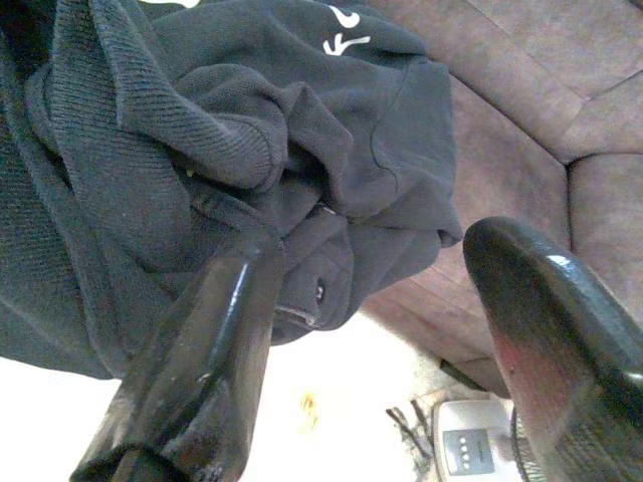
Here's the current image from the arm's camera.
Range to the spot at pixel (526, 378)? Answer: 7.6 centimetres
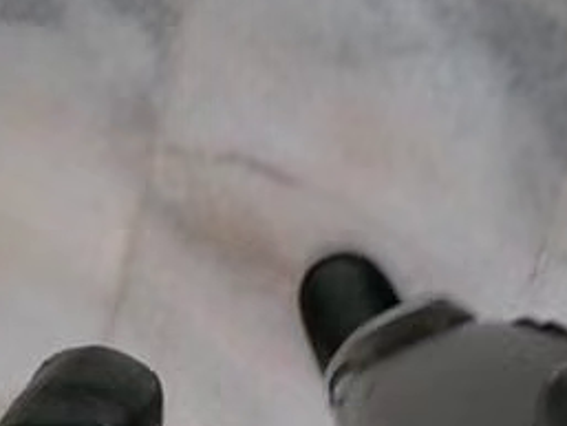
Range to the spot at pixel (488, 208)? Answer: 60.8 centimetres
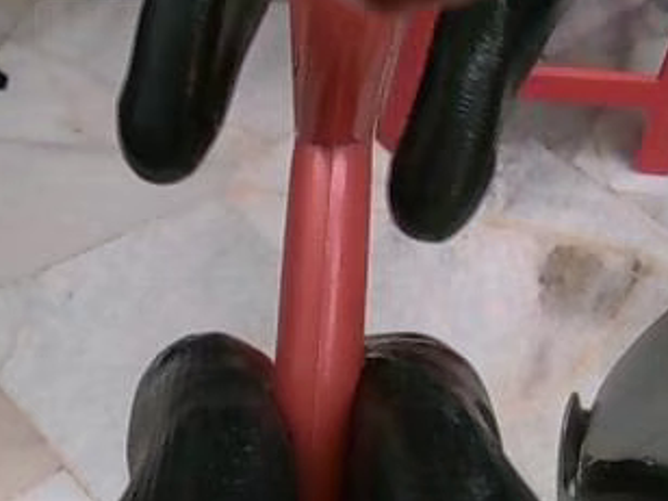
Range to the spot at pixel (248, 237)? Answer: 96.2 centimetres
